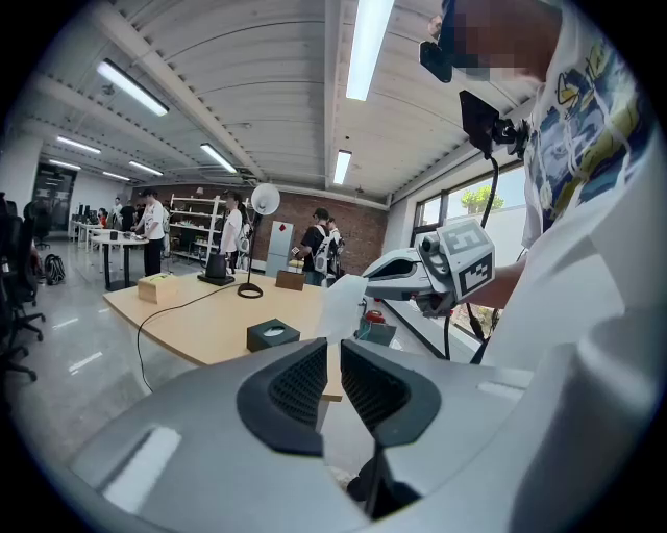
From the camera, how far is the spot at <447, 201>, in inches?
The depth is 92.8 inches.

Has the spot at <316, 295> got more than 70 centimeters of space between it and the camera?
yes

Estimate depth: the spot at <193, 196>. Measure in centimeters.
I'd estimate 373.8 centimeters.

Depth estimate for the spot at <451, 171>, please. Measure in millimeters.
1848 millimeters from the camera.

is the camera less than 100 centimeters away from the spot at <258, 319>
yes

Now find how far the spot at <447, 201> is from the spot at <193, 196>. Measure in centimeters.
Roughly 667.5 centimeters in a straight line.

